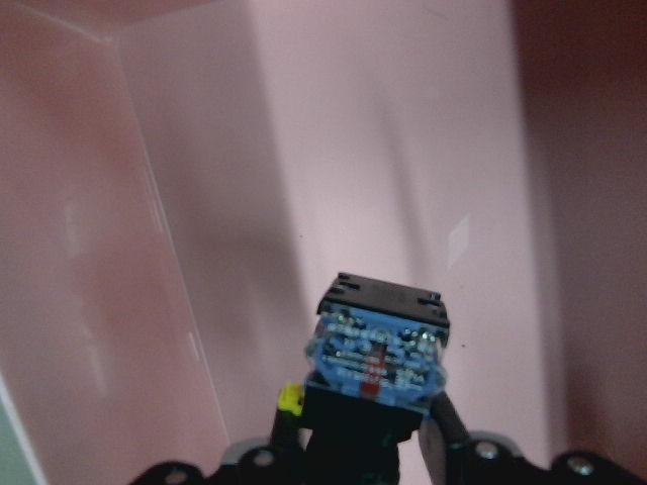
Q1. In three-dimensional space, how far apart are the point at x=350, y=197 and the point at x=76, y=469, in centimeters?
A1. 13.6 cm

Q2. From where this photo was taken, how far away is the point at x=176, y=81, in centimeters?
A2. 19.4 cm

Q3. Is the point at x=100, y=43 further away from the camera than the point at x=76, y=469? Reply YES or NO.
A3. YES

Q4. Find the distance between the point at x=350, y=197 and the camera. Measure in centimeters.
A4. 19.8 cm

Q5. Which one is less deep in the scene, the point at x=172, y=282 or the point at x=24, y=213?
A5. The point at x=24, y=213

